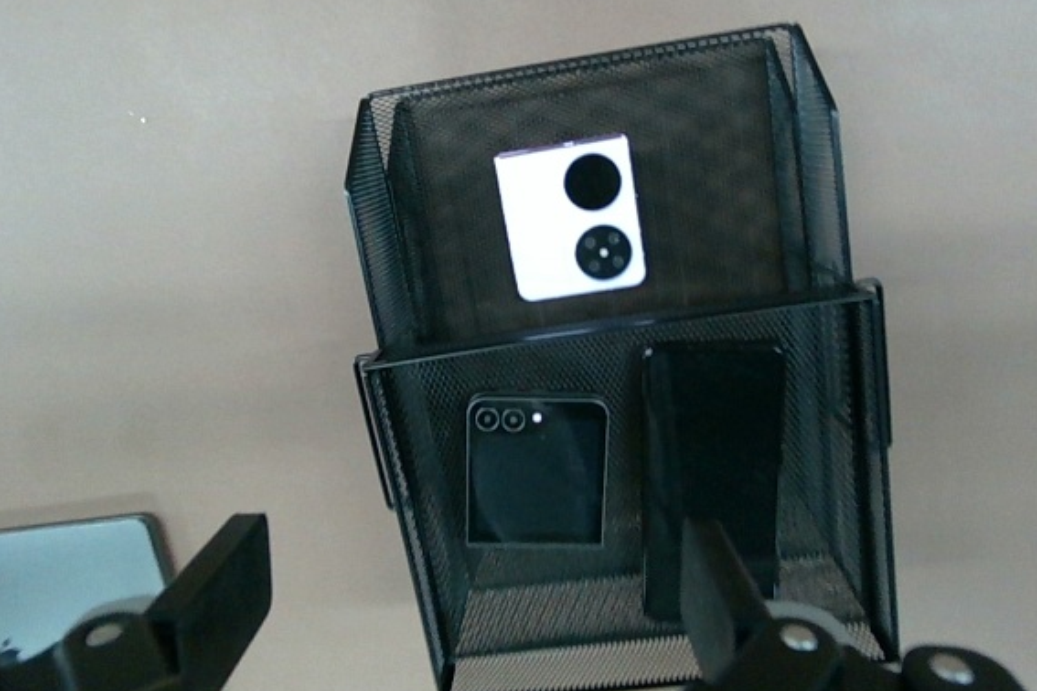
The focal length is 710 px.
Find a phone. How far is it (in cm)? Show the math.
Pixel: (714, 395)
Edges: (644, 481), (776, 481)
Span in pixels = 776 - 644 = 132 px
Real span ≈ 6.7 cm
Distance = focal length * real span / span in pixels = 710 * 6.7 / 132 = 36.0 cm
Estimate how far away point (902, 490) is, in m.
0.500
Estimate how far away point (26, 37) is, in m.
0.479
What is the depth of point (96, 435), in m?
0.538
